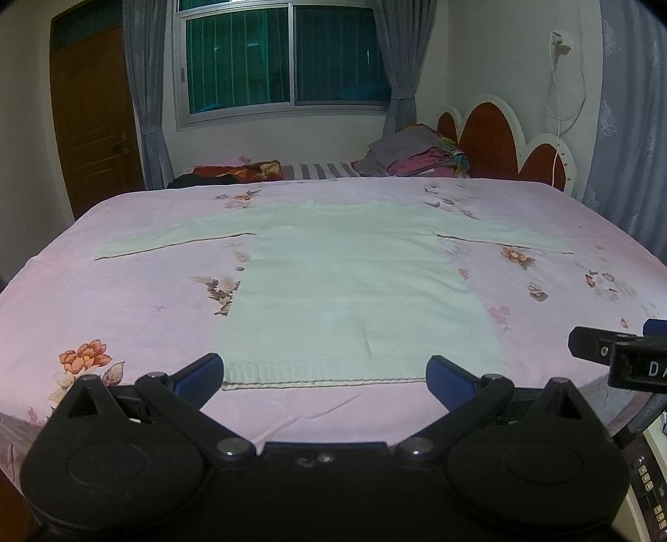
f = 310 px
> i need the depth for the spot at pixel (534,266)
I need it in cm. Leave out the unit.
54.5
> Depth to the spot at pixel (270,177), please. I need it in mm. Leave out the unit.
1591
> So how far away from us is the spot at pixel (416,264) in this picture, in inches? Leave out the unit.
20.8
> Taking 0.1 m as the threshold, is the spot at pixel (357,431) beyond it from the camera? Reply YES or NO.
YES
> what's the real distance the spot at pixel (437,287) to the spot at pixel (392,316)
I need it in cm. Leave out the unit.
10.9
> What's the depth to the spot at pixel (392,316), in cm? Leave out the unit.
40.8
